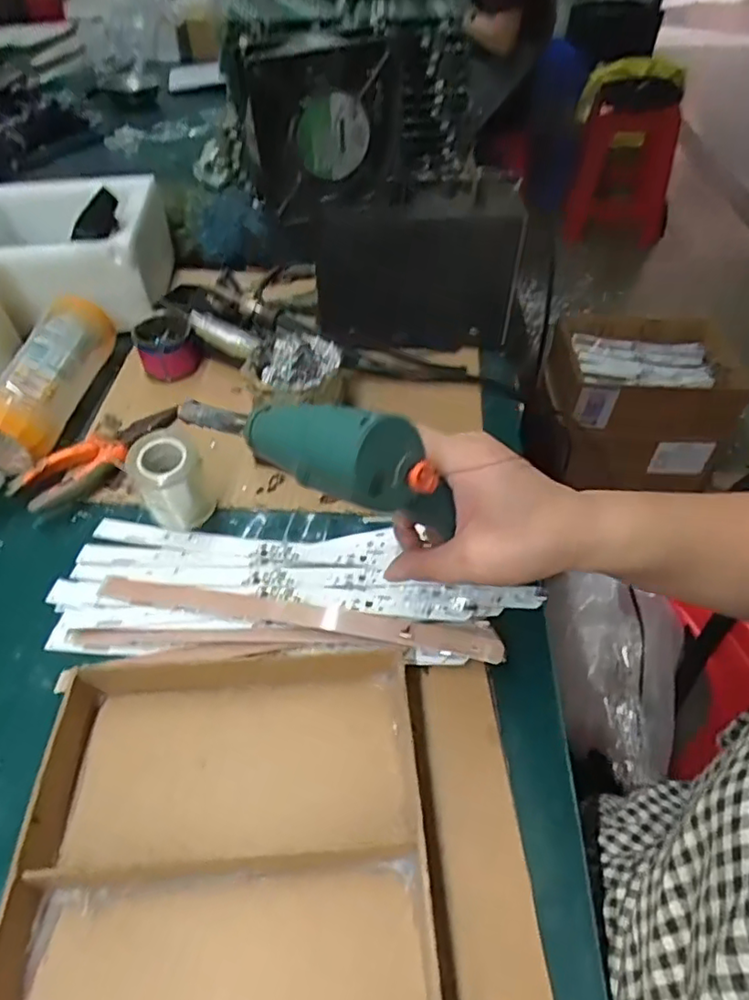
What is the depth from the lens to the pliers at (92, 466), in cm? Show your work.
Opposite edges: (9, 492), (175, 420)
True size across the view ≈ 15.5 cm
Apparent size = sqrt((175 - 9)^2 + (492 - 420)^2) = 181 px
Focal length ≈ 610 px
Distance from the camera = focal length * true size / apparent size = 610 * 15.5 / 181 = 52.2 cm
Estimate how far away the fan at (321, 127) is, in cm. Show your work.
Opposite edges: (311, 33), (310, 216)
True size across the view ≈ 14.4 cm
Apparent size = sqrt((311 - 310)^2 + (216 - 33)^2) = 183 px
Distance from the camera = focal length * true size / apparent size = 610 * 14.4 / 183 = 48.0 cm
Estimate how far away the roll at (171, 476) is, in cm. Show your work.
Opposite edges: (150, 434), (187, 532)
True size across the view ≈ 8.1 cm
Apparent size = sqrt((187 - 150)^2 + (532 - 434)^2) = 105 px
Distance from the camera = focal length * true size / apparent size = 610 * 8.1 / 105 = 47.1 cm
